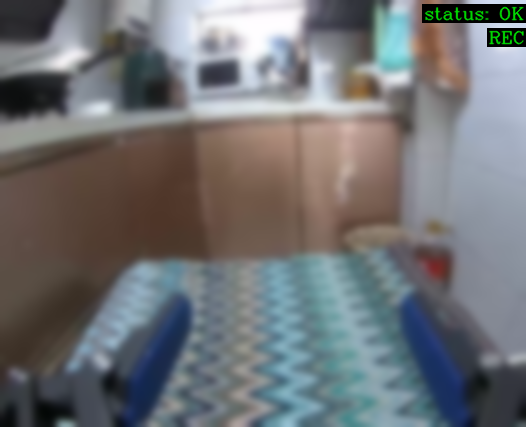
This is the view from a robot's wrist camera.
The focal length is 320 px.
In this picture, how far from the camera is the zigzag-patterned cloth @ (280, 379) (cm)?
34.9cm
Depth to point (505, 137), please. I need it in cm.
70.1cm
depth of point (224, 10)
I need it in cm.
170.5cm
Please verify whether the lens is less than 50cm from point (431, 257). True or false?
false
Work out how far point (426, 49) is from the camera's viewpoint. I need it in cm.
91.5cm
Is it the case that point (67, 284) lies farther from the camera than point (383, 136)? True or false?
false
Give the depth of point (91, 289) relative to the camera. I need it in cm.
62.3cm
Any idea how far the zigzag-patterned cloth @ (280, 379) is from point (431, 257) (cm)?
98.0cm
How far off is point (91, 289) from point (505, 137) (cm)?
112.6cm
